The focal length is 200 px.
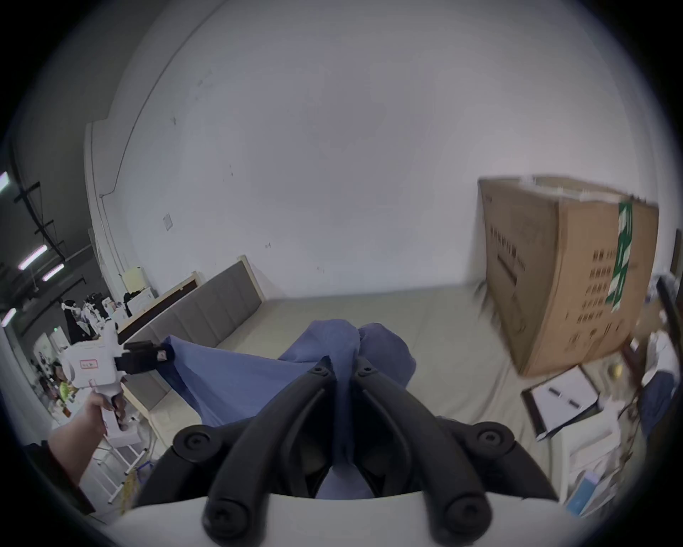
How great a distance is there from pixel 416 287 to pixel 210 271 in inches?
69.71

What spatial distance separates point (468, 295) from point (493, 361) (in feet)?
1.319

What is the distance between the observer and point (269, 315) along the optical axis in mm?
1256

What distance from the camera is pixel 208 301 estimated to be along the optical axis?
3.526 feet

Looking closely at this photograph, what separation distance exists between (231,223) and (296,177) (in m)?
0.661

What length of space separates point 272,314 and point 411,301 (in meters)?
0.850

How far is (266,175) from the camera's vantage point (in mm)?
1058

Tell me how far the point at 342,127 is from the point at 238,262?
1.104 m

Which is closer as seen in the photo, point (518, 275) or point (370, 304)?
point (518, 275)

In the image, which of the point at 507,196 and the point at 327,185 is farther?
the point at 327,185

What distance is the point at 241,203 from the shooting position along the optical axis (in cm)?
121.1

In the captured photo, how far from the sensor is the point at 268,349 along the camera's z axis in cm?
91.2

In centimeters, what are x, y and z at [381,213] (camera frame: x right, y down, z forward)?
(19.8, -29.5, 95.6)

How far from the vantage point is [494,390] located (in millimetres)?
405

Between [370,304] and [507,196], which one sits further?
[370,304]

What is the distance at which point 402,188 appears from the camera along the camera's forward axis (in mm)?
866

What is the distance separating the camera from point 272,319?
3.888 feet

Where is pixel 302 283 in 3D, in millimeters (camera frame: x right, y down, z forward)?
(-258, 65, 1331)

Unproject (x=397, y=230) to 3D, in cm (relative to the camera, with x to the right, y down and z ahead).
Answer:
(27.7, -21.4, 96.5)

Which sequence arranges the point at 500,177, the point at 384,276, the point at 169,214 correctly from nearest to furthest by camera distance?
the point at 500,177, the point at 384,276, the point at 169,214

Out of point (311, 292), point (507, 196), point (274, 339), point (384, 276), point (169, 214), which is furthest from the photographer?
point (169, 214)

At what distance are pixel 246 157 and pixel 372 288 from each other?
1.125 m

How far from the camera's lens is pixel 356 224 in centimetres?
102.6
